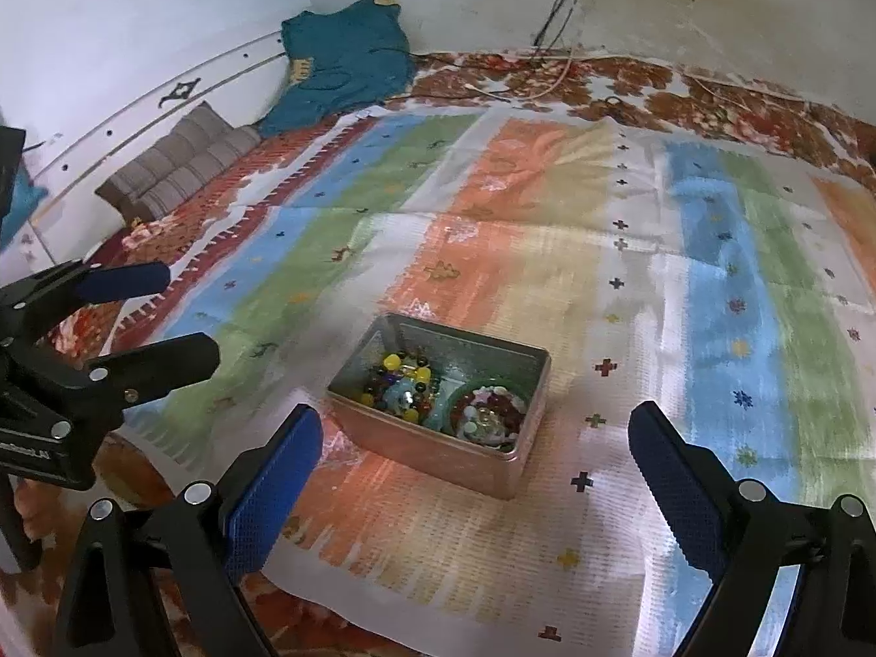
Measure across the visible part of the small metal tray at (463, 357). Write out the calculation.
True size ≈ 11.1 cm
Edge pixels: (413, 467), (459, 329)
Size in the image = √((459 − 413)² + (467 − 329)²) = 145 px
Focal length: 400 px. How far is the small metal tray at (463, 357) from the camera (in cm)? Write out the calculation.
Depth = focal length × true size ÷ size in the image = 400 × 11.1 ÷ 145 = 30.6 cm
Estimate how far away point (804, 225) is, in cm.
47.9
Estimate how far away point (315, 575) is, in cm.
19.7
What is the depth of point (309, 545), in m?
0.22
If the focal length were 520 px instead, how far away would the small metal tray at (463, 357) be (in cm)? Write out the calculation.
Depth = focal length × true size ÷ size in the image = 520 × 11.1 ÷ 145 = 39.8 cm
